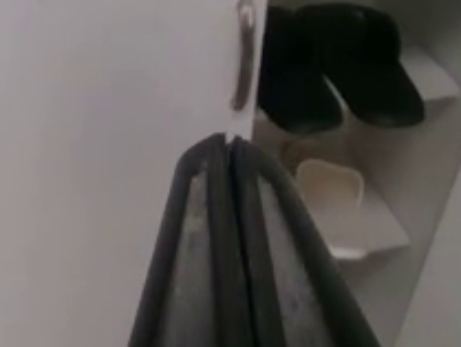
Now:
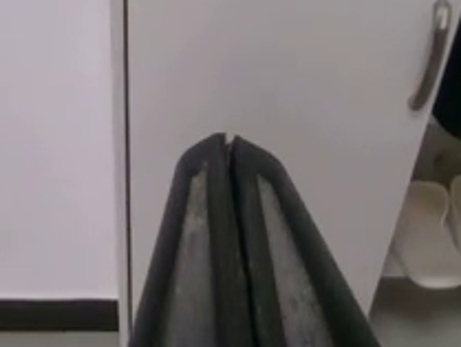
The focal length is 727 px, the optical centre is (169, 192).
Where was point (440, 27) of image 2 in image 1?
[247, 25]
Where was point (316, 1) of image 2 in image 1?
[118, 11]
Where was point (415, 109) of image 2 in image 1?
[237, 108]
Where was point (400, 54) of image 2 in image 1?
[213, 56]
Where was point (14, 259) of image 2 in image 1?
out of view
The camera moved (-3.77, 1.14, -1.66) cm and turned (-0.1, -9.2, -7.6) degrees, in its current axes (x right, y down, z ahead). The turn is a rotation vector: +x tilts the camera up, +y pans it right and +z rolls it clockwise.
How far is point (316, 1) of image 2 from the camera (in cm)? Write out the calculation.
In image 1: (118, 11)
Lens distortion: small
Corrected for the turn = (118, 11) rotated by (0.1, 9.2, 7.6) degrees = (259, 11)
Parallax in x = 259 − 316 = -57 px
Pixels from centre = 259 − 169 = 90 px
Depth = (focal length × move right − pixels from centre × move ahead) / parallax = (727 × (-3.77) − 90 × (-1.66)) / (-57) = (-2740.79 − (-149.4)) / (-57) = -2591.39 / (-57) = 45.5 cm
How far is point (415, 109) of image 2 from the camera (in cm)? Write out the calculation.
In image 1: (237, 108)
Lens distortion: small
Corrected for the turn = (237, 108) rotated by (0.1, 9.2, 7.6) degrees = (368, 122)
Parallax in x = 368 − 415 = -47 px
Pixels from centre = 368 − 169 = 199 px
Depth = (focal length × move right − pixels from centre × move ahead) / parallax = (727 × (-3.77) − 199 × (-1.66)) / (-47) = (-2740.79 − (-330.34)) / (-47) = -2410.45 / (-47) = 51.3 cm
